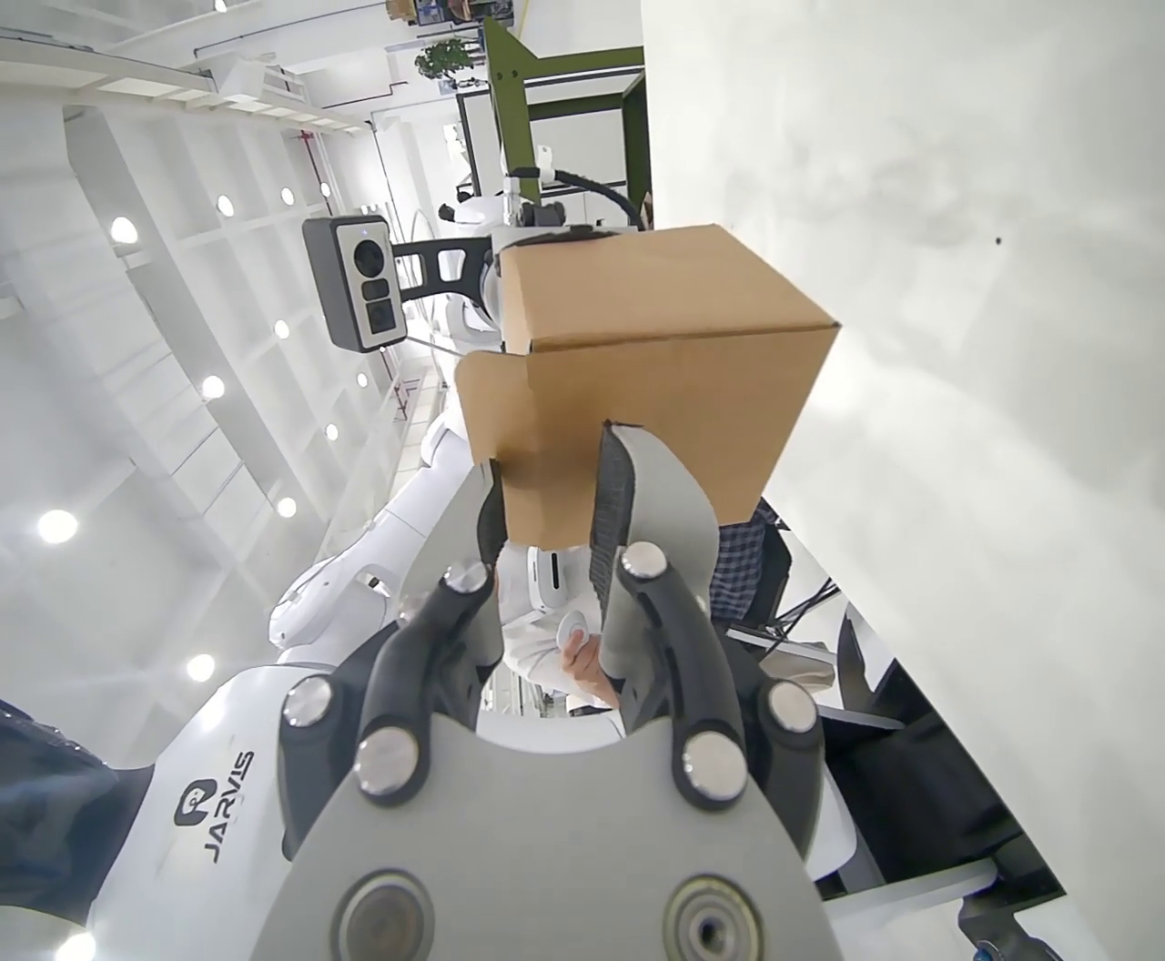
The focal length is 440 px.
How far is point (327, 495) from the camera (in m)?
4.790
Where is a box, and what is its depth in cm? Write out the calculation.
Pixel: (677, 335)
Endpoints: (462, 407), (821, 363)
Size in the image = sqrt((821 - 462)^2 + (407 - 363)^2) = 362 px
True size ≈ 10.8 cm
Depth = focal length * true size / size in the image = 440 * 10.8 / 362 = 13.1 cm
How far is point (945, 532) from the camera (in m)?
0.240
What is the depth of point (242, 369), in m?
3.917
